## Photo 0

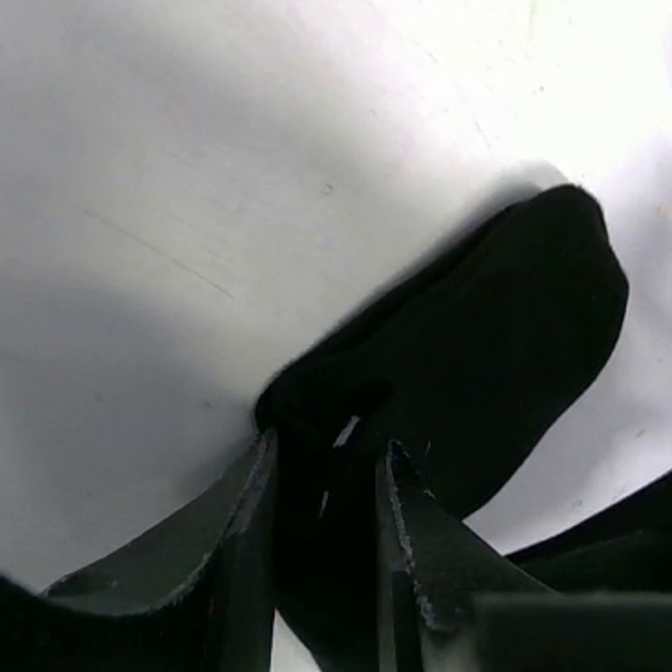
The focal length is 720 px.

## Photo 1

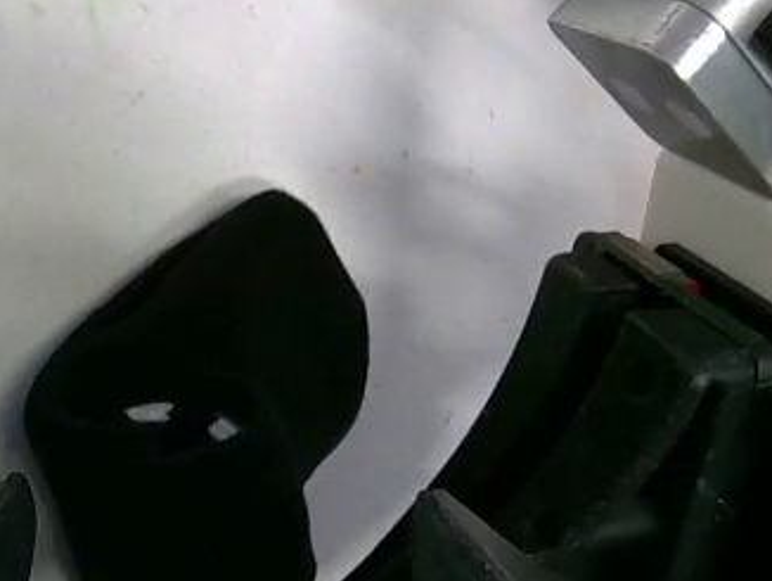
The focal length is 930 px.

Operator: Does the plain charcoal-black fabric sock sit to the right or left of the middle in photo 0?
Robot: right
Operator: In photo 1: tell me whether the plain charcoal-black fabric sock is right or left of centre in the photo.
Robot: left
